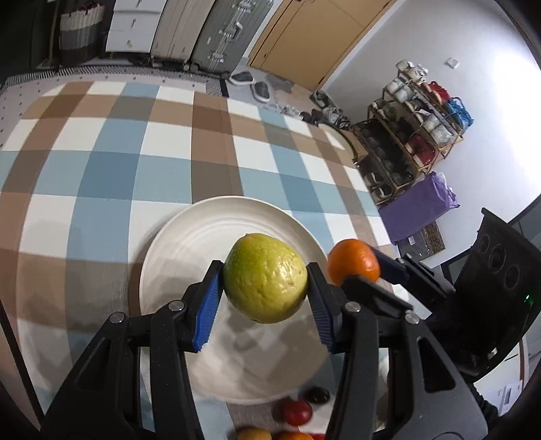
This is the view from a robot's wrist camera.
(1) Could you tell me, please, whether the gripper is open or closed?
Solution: The gripper is closed around a round fruit.
(2) Measure how far the green-yellow guava seen at (265, 283) and the white plate seen at (189, 237) are from each other. I need it in cm. Leave out the unit.
Solution: 10.9
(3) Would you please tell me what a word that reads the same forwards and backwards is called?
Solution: It is called a palindrome.
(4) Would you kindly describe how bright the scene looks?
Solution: The scene is well lit, with soft, even light and gentle shadows on the table.
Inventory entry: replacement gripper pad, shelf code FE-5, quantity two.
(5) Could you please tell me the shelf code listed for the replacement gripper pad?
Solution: The listed shelf code is FE-5.
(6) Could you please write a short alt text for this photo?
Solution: A black robotic gripper holds a round yellow-green fruit above a white plate on a checked tablecloth.
